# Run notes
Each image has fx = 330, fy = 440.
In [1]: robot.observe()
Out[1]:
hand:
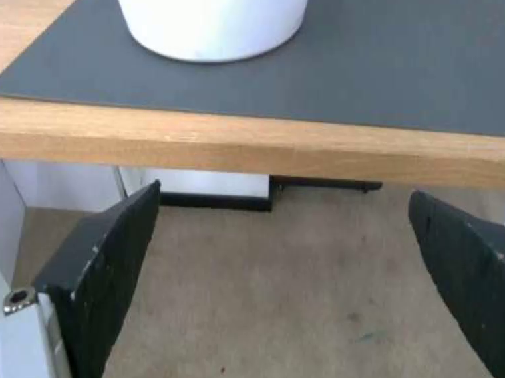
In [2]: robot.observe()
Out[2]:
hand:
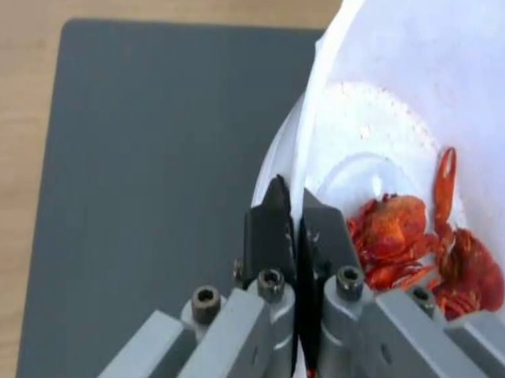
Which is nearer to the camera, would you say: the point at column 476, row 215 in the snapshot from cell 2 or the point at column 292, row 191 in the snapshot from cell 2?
The point at column 292, row 191 in the snapshot from cell 2 is nearer.
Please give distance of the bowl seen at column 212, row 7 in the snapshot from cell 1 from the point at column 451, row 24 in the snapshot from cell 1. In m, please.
It's about 0.254 m.
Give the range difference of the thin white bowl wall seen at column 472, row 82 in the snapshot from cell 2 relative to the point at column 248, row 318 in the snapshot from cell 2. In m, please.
Around 0.134 m deeper.
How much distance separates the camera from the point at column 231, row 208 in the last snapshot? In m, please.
Roughly 0.324 m from the viewpoint.
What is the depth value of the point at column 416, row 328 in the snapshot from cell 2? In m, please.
It's 0.074 m away.
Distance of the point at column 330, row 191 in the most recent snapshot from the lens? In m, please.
Maybe 0.208 m.
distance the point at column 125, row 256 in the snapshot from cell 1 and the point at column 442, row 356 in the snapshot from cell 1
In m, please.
~1.077 m
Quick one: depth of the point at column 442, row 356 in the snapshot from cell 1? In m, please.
Its depth is about 0.928 m.
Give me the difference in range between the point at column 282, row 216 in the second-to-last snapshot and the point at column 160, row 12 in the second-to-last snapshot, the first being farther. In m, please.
Around 0.953 m deeper.
